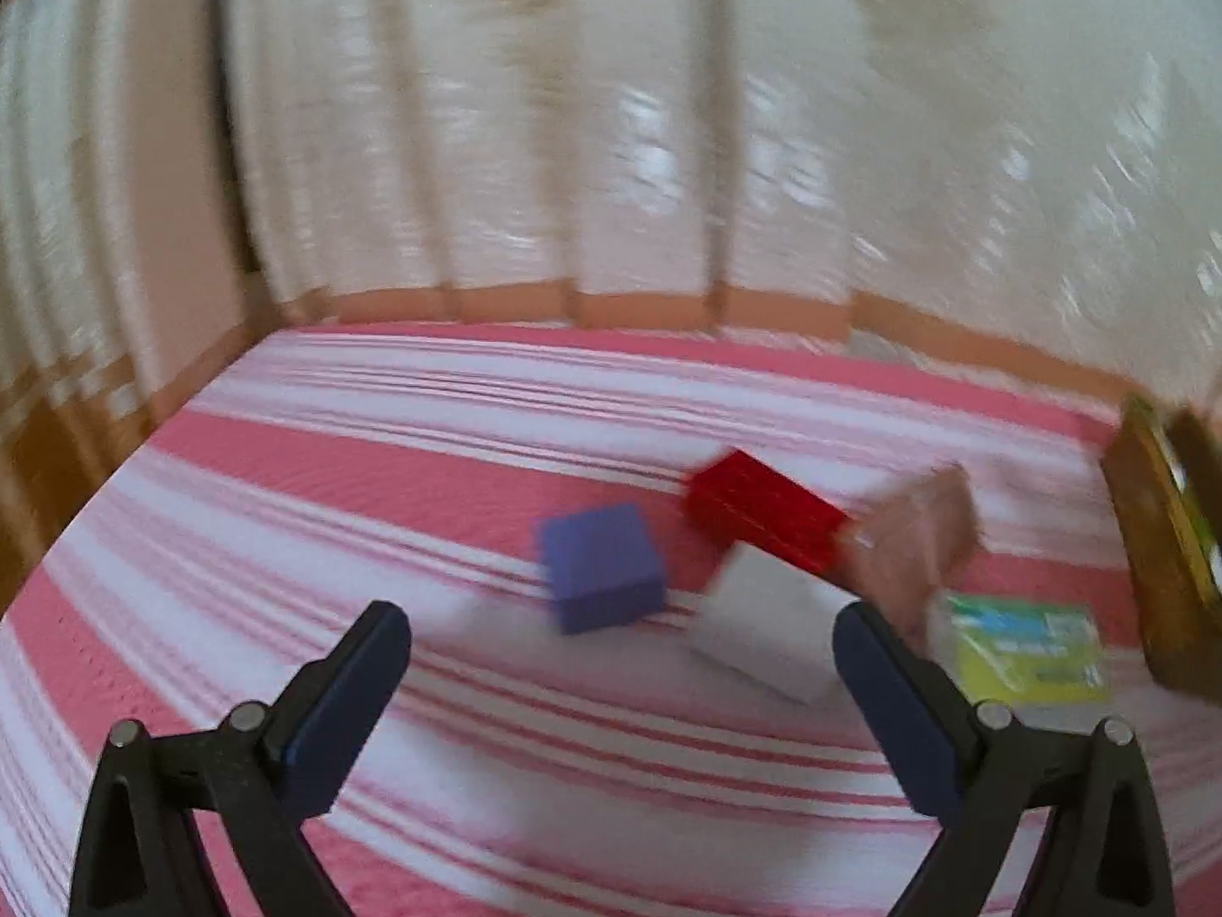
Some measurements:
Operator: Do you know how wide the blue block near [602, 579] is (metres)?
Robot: ~0.040 m
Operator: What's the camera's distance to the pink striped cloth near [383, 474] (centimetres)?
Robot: ~23.7 cm
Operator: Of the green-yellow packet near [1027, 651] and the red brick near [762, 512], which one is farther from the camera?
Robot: the red brick
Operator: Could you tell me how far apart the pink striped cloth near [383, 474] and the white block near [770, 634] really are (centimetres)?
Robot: ~19.3 cm
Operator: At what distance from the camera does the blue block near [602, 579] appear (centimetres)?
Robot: ~16.5 cm
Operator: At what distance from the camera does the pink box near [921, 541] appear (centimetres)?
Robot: ~15.6 cm
